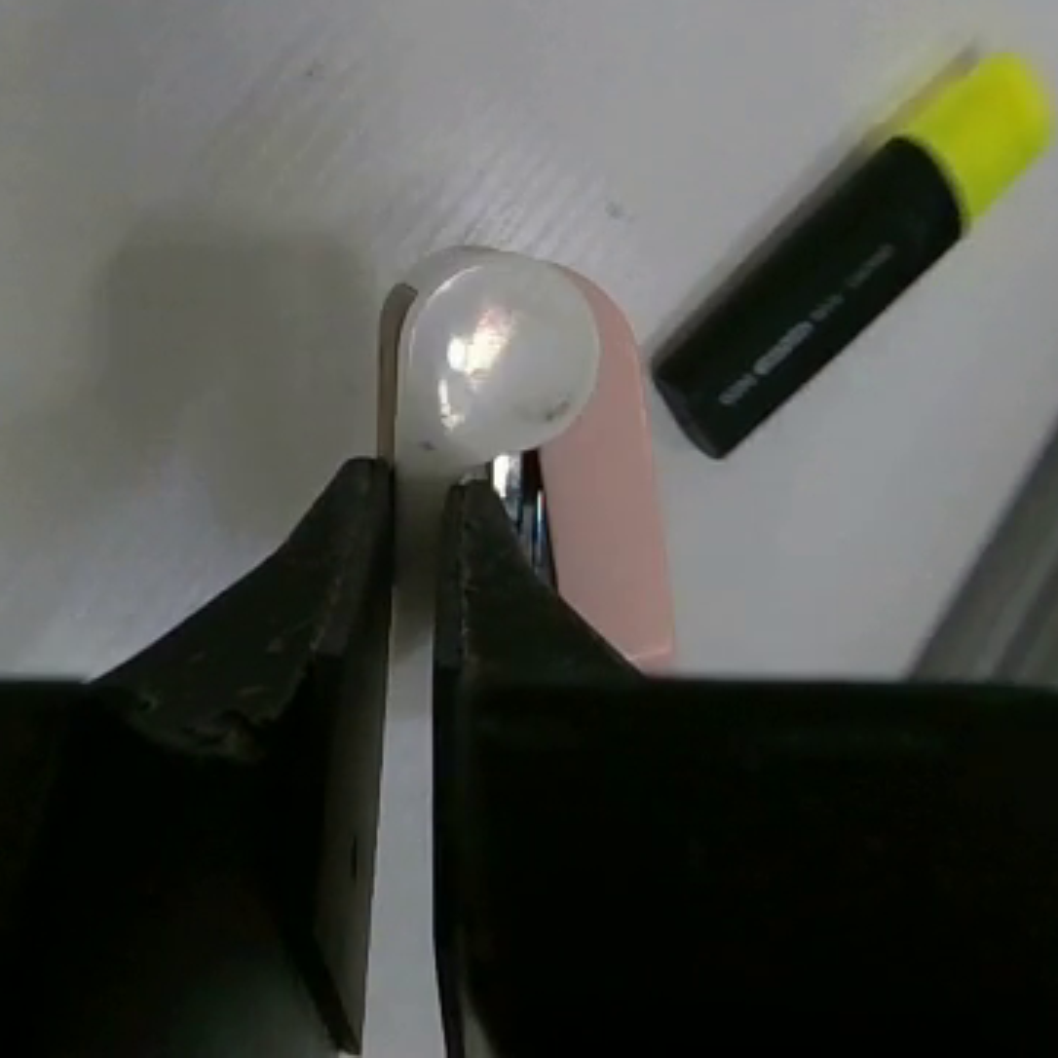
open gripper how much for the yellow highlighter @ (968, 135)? 2.5 cm
